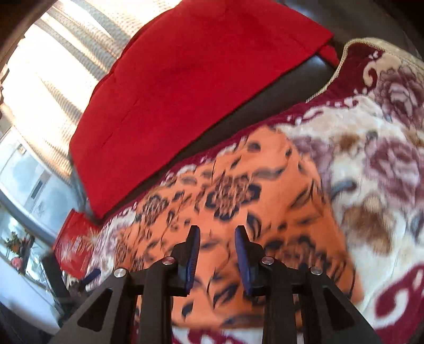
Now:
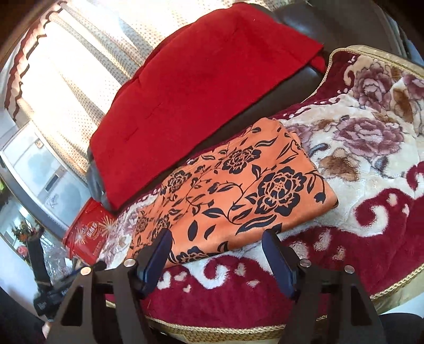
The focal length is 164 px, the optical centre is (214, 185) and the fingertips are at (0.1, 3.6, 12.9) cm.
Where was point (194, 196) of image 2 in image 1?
[169, 242]
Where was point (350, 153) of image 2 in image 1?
[386, 207]
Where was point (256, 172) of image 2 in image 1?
[253, 229]
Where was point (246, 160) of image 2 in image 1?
[238, 201]
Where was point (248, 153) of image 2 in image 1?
[241, 189]
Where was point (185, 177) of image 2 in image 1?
[162, 205]
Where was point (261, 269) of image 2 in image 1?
out of view
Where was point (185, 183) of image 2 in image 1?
[161, 216]
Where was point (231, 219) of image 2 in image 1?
[212, 299]
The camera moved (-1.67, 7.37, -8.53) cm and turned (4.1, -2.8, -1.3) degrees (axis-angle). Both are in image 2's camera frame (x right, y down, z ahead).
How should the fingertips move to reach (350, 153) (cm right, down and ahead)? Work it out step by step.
In image 1: (386, 207)
Lens distortion: too large to triangulate
Depth: about 16.9 cm
Right of the camera: about 19.3 cm
Down from the camera: about -4.5 cm
From the fingertips = (right, down, depth) - fingertips = (19.3, -4.5, 16.9) - (0.1, 3.6, 12.9) = (19.2, -8.1, 4.0) cm
If I closed now, would that point be between the fingertips? no
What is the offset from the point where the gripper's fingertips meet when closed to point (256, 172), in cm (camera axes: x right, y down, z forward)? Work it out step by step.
In image 1: (253, 229)
Lens distortion: small
With the camera's turn undone = (253, 229) rotated by (-4.1, 2.8, 1.3) degrees = (261, 244)
Disparity in y = 244 - 172 = 72 px
Pixels from centre = 244 - 185 = 59 px
Depth = (focal length * move down - pixels from centre * move ahead) / disparity = (164 * 7.37 - 59 * (-8.53)) / 72 = (1208.68 - (-503.27)) / 72 = 1711.95 / 72 = 23.8 cm
Right of the camera: about 6.3 cm
Down from the camera: about -1.9 cm
From the fingertips = (right, down, depth) - fingertips = (6.3, -1.9, 23.8) - (0.1, 3.6, 12.9) = (6.2, -5.5, 10.9) cm
If I closed now, would that point be between the fingertips? no
